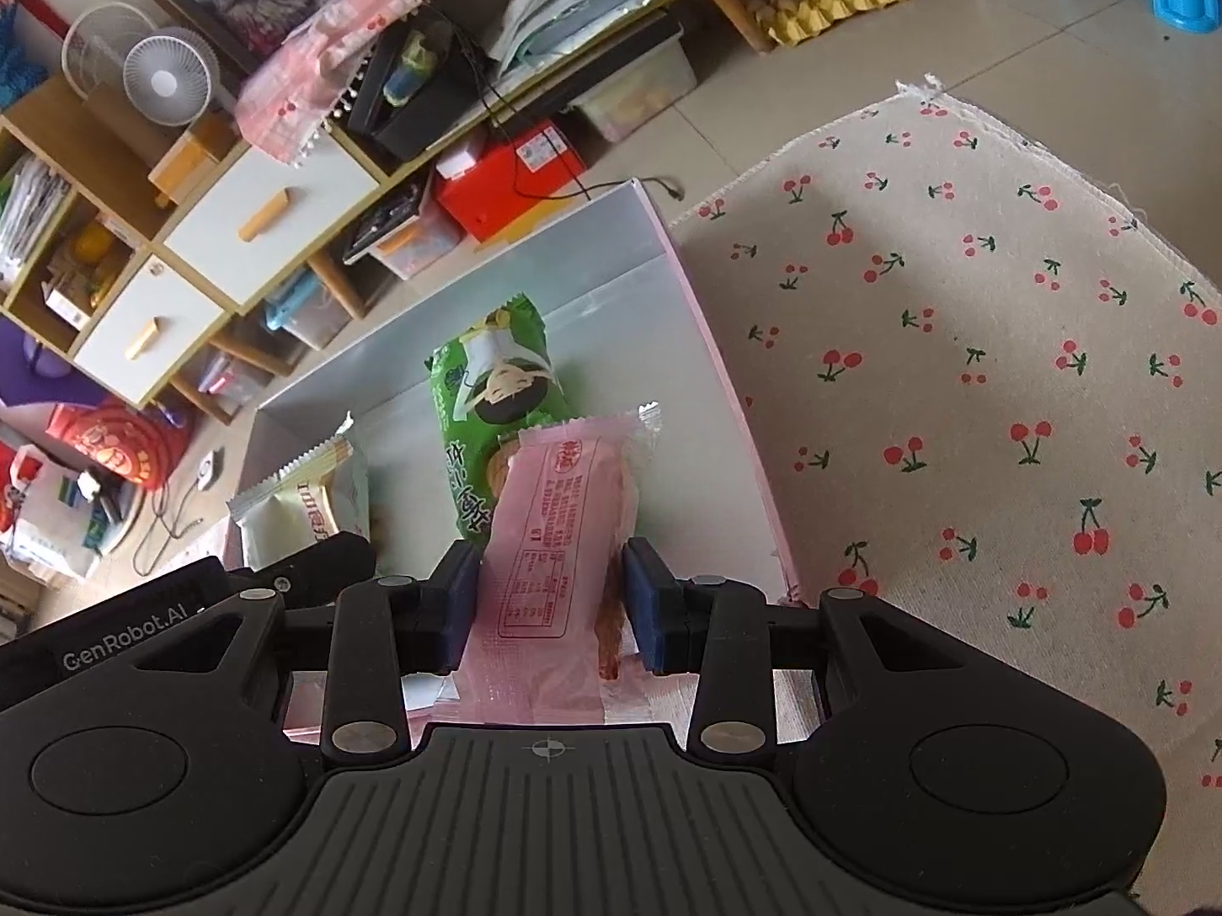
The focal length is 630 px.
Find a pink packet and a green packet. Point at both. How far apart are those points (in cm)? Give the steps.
Pink packet: at (546, 632), depth ~ 12.3 cm
Green packet: at (494, 386), depth ~ 23.2 cm
Offset in the image plane ~ 5.7 cm
Depth offset = 23.2 - 12.3 = 10.9 cm
Total distance = sqrt(offset in the image plane**2 + depth offset**2) = sqrt(5.7**2 + 10.9**2) = 12.3 cm
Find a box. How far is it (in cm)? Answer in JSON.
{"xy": [658, 77], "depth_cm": 91.7}
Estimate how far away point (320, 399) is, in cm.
33.6
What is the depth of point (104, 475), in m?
1.41
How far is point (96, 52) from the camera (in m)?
0.81
